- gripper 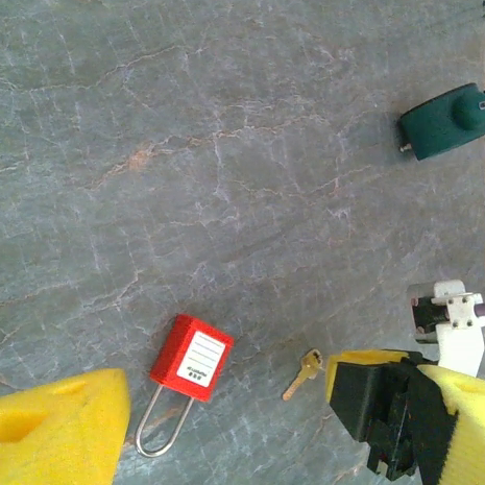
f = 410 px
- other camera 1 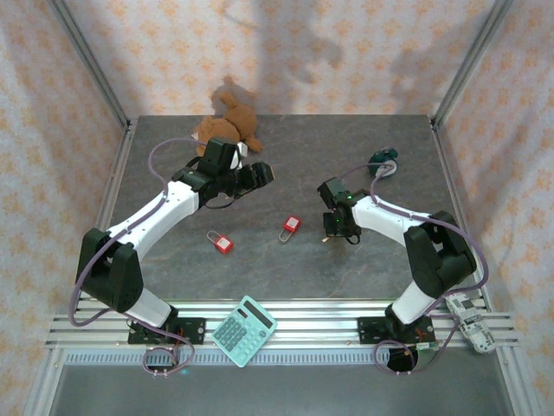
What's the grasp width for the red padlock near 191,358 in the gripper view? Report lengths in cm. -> Approximately 3.6 centimeters.
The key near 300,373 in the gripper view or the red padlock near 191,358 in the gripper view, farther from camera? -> The key.
